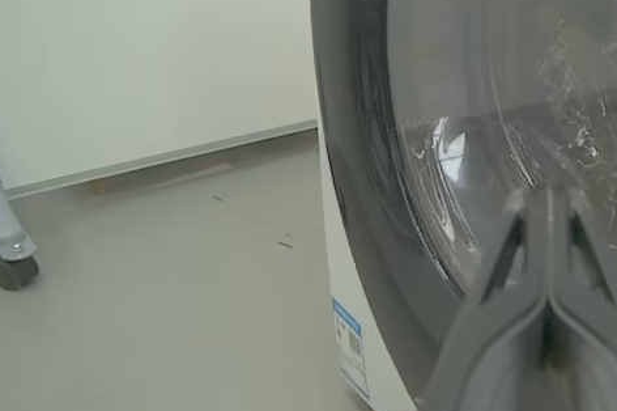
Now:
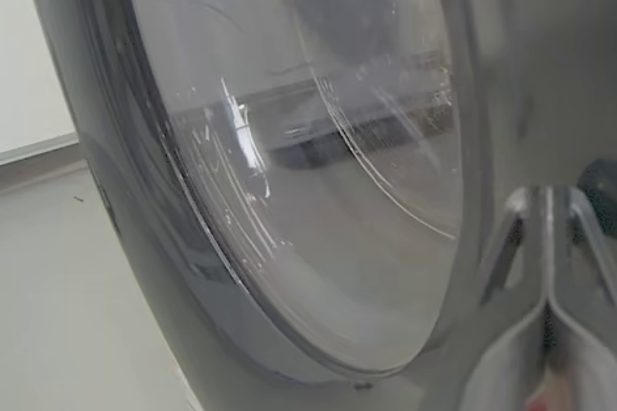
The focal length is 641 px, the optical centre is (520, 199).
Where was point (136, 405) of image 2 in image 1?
[292, 371]
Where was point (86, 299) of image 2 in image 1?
[239, 283]
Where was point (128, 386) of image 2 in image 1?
[284, 356]
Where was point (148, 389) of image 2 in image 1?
[300, 360]
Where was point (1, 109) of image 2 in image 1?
[163, 117]
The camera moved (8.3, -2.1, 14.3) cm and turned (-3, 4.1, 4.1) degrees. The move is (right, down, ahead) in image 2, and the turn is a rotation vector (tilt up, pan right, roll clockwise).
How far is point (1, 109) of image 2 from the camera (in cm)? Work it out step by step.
Match in image 1: (163, 117)
Lens distortion: too large to triangulate
Depth by eye ≈ 118.1 cm
